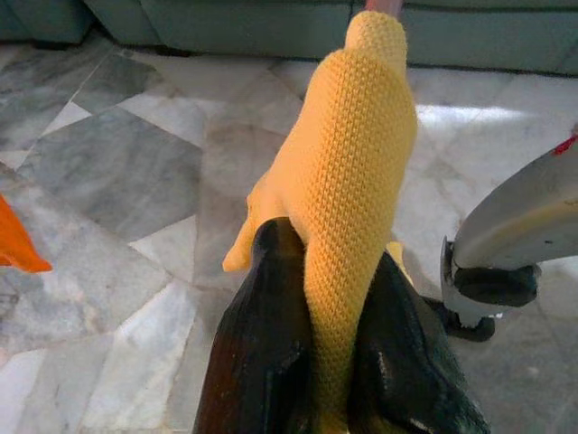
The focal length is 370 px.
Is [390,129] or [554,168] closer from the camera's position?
[390,129]

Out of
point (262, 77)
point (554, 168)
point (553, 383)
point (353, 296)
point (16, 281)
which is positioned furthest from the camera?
point (262, 77)

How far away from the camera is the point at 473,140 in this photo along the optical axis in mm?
951

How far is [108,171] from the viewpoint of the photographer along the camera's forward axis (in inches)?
37.74

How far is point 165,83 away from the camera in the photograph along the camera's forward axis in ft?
3.625

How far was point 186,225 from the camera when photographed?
87.1cm

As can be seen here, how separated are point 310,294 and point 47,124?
4.083ft

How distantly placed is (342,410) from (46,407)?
873mm

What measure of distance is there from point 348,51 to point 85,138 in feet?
3.712

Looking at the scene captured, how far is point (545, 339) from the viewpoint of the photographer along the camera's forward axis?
0.694 metres

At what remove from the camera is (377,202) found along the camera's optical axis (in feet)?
0.203

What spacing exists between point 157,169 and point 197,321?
422mm

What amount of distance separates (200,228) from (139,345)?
0.284 m

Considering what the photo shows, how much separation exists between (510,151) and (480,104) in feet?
0.558

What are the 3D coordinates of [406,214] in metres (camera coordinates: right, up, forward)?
(0.272, 0.004, 0.848)

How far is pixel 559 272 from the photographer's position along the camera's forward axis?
750 mm

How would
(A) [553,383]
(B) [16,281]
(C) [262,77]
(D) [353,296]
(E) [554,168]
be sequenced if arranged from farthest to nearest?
(C) [262,77]
(B) [16,281]
(A) [553,383]
(E) [554,168]
(D) [353,296]

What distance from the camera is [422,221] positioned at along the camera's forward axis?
33.00 inches

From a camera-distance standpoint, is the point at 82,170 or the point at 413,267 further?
the point at 82,170

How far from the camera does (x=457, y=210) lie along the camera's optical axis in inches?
33.59

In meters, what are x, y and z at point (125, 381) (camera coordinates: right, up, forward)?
(-0.329, -0.326, 0.717)

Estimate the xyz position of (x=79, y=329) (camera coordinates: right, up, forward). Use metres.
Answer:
(-0.452, -0.241, 0.771)
